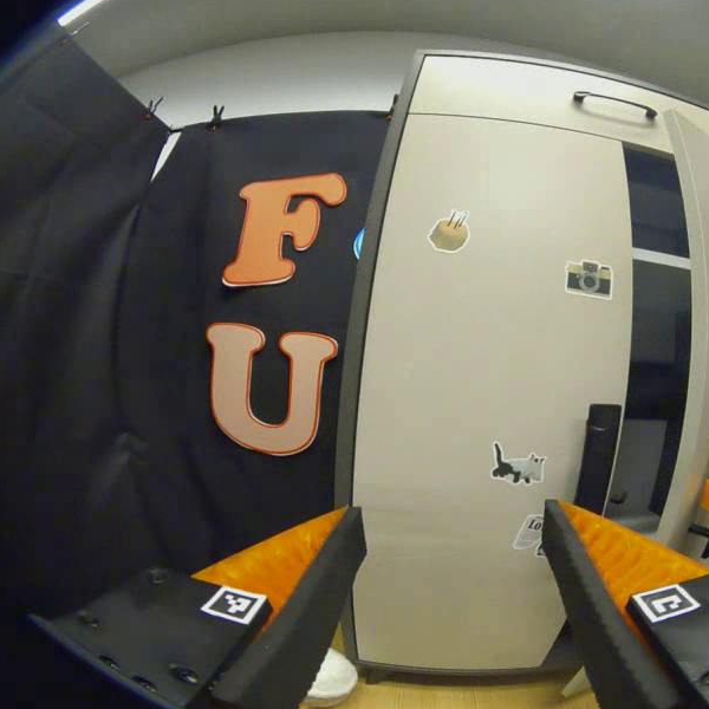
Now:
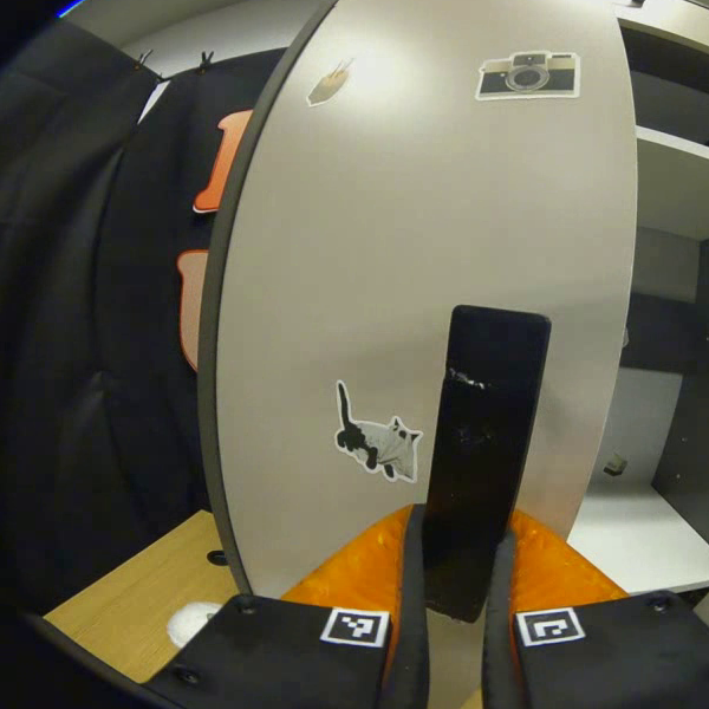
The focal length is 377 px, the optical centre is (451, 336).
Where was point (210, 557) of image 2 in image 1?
hidden
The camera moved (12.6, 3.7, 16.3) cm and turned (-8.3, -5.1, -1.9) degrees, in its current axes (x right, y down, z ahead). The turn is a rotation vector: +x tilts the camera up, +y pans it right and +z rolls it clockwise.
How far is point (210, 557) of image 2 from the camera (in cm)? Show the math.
In image 1: hidden, so can't triangulate
Depth ≈ 27.1 cm
